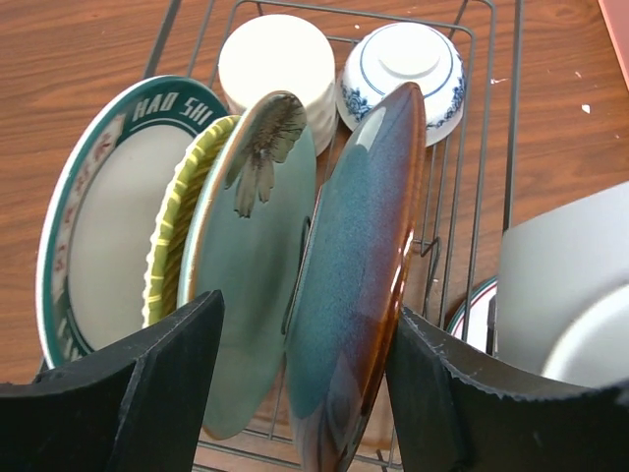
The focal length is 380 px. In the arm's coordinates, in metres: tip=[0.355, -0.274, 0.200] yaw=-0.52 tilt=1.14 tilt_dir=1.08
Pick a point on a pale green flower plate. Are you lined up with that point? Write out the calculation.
Pale green flower plate: pixel (251, 265)
Where the gripper would land if lowered vertically: (300, 303)
Offset right in the image ≈ -0.035 m
Offset up in the image ≈ 0.031 m
Image right, in the arm's axes = (cos(yaw), sin(yaw)) = (cos(-0.52), sin(-0.52)) = (0.868, -0.497)
Image up, in the arm's axes = (-sin(yaw), cos(yaw)) = (0.497, 0.868)
Move = offset right × image right + offset up × image up = -0.035 × (0.868, -0.497) + 0.031 × (0.497, 0.868) = (-0.015, 0.044) m
Target = tip + move = (0.355, -0.274) + (-0.015, 0.044) = (0.340, -0.230) m
Length of the move = √((-0.015)² + 0.044²) = 0.046 m
Lined up (within 0.02 m)? 0.046 ≥ 0.02, so no
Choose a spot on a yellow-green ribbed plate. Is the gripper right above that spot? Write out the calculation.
Yellow-green ribbed plate: pixel (167, 246)
Where the gripper would land if lowered vertically: (300, 303)
Offset right in the image ≈ -0.052 m
Offset up in the image ≈ 0.022 m
Image right, in the arm's axes = (cos(yaw), sin(yaw)) = (cos(-0.52), sin(-0.52)) = (0.868, -0.497)
Image up, in the arm's axes = (-sin(yaw), cos(yaw)) = (0.497, 0.868)
Move = offset right × image right + offset up × image up = -0.052 × (0.868, -0.497) + 0.022 × (0.497, 0.868) = (-0.034, 0.045) m
Target = tip + move = (0.355, -0.274) + (-0.034, 0.045) = (0.321, -0.229) m
Length of the move = √((-0.034)² + 0.045²) = 0.056 m
Lined up (within 0.02 m)? 0.056 ≥ 0.02, so no
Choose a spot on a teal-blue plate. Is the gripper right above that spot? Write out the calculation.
Teal-blue plate: pixel (359, 265)
Where the gripper would land if lowered vertically: (300, 303)
Offset right in the image ≈ 0.022 m
Offset up in the image ≈ 0.009 m
Image right, in the arm's axes = (cos(yaw), sin(yaw)) = (cos(-0.52), sin(-0.52)) = (0.868, -0.497)
Image up, in the arm's axes = (-sin(yaw), cos(yaw)) = (0.497, 0.868)
Move = offset right × image right + offset up × image up = 0.022 × (0.868, -0.497) + 0.009 × (0.497, 0.868) = (0.024, -0.003) m
Target = tip + move = (0.355, -0.274) + (0.024, -0.003) = (0.379, -0.277) m
Length of the move = √(0.024² + (-0.003)²) = 0.024 m
Lined up (within 0.02 m)? 0.024 ≥ 0.02, so no
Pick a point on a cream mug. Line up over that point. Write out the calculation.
Cream mug: pixel (280, 59)
Where the gripper would land if lowered vertically: (300, 303)
Offset right in the image ≈ -0.023 m
Offset up in the image ≈ 0.178 m
Image right, in the arm's axes = (cos(yaw), sin(yaw)) = (cos(-0.52), sin(-0.52)) = (0.868, -0.497)
Image up, in the arm's axes = (-sin(yaw), cos(yaw)) = (0.497, 0.868)
Move = offset right × image right + offset up × image up = -0.023 × (0.868, -0.497) + 0.178 × (0.497, 0.868) = (0.069, 0.166) m
Target = tip + move = (0.355, -0.274) + (0.069, 0.166) = (0.424, -0.108) m
Length of the move = √(0.069² + 0.166²) = 0.180 m
Lined up before moving (within 0.02 m)? 0.180 ≥ 0.02, so no
